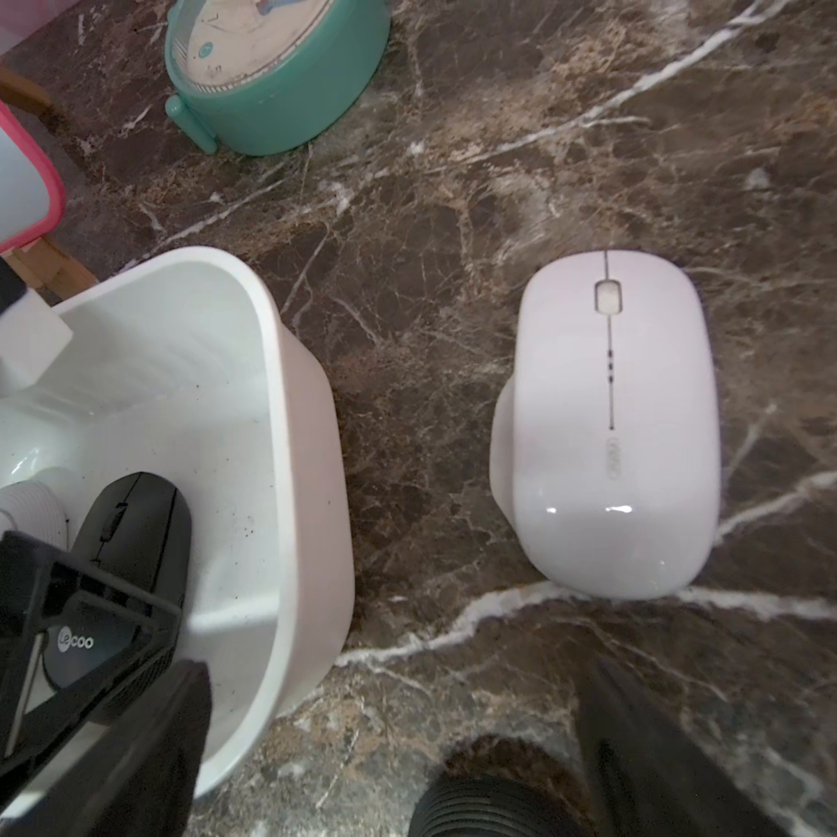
How far does the black mouse at (139, 535) sit from the gripper fingertips (cm)? Tell me briefly.
Answer:
Something like 15.8 centimetres.
